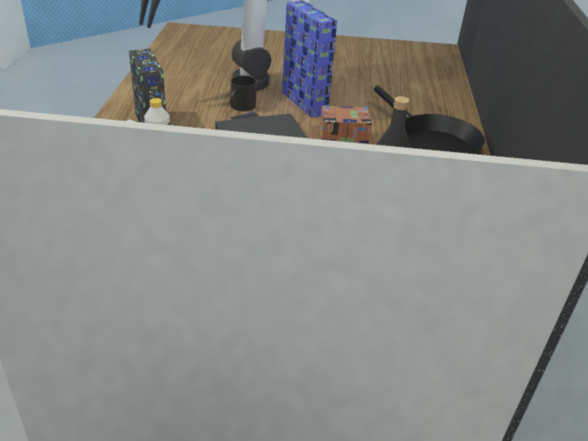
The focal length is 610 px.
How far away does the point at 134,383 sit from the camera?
141.8 cm

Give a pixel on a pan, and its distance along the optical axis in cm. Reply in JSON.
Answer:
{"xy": [438, 131], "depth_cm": 184.3}

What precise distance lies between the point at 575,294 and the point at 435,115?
85.0 centimetres

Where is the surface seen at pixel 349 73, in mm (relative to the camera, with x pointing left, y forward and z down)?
(-193, 2156, -512)

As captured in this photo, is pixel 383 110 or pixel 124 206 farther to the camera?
pixel 383 110

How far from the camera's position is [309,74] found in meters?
1.824

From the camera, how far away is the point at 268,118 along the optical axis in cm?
179.8

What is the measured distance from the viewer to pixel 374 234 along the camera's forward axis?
108.5 cm

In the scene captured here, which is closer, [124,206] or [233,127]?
[124,206]

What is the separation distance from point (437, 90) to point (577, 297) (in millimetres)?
1117

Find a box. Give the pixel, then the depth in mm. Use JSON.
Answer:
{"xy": [346, 124], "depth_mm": 1703}

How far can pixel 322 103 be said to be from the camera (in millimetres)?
1867

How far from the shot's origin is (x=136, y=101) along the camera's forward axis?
177.8cm

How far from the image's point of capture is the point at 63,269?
1219mm

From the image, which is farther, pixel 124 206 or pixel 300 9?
pixel 300 9

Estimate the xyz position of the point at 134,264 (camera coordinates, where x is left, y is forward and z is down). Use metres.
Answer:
(0.315, 1.189, 0.087)

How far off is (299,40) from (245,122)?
0.301 m

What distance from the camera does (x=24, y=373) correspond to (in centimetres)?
144.3

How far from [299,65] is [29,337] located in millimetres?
1085
